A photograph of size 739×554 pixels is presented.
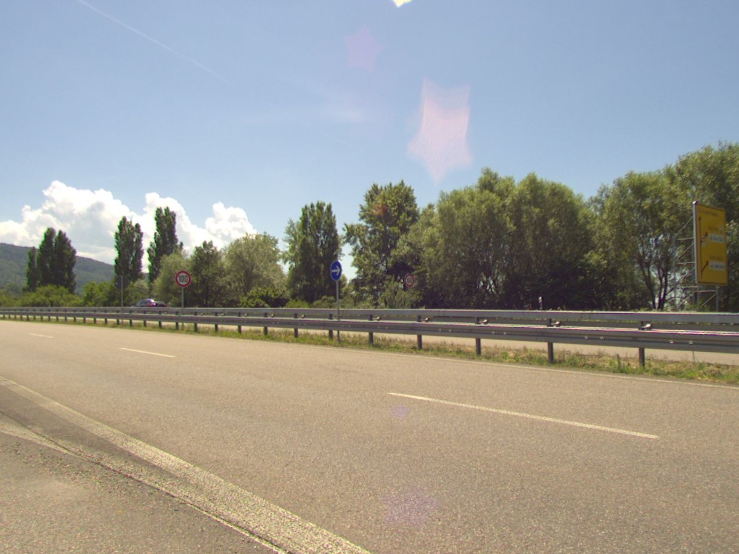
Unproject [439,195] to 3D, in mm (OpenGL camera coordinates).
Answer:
(4450, 5036, -39066)

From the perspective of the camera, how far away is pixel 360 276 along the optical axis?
59473 mm

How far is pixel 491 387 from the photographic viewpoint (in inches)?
357

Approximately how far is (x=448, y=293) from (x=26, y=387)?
101ft

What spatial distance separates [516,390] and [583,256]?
33449mm

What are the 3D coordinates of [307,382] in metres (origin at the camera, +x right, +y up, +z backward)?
(-1.01, -1.69, -10.04)

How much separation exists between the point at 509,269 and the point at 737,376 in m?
29.8

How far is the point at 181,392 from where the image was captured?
30.8ft

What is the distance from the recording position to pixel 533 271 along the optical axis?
129 feet

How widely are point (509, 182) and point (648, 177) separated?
9049mm

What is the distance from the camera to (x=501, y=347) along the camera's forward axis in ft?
49.5

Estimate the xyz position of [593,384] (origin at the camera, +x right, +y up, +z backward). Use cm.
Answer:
(346, -160, -933)

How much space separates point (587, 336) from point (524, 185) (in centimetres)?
2845

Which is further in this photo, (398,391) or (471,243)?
(471,243)

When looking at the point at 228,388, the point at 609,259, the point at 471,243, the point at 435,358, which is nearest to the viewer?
the point at 228,388

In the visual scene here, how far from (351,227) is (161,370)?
4395 centimetres

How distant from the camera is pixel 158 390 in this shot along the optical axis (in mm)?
9630

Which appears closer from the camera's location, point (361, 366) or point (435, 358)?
point (361, 366)

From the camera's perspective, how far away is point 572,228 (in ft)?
123

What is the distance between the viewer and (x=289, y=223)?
63862mm

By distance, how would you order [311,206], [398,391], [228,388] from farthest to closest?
[311,206] → [228,388] → [398,391]

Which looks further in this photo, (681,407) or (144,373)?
(144,373)

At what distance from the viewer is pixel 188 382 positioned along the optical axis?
10.5 metres
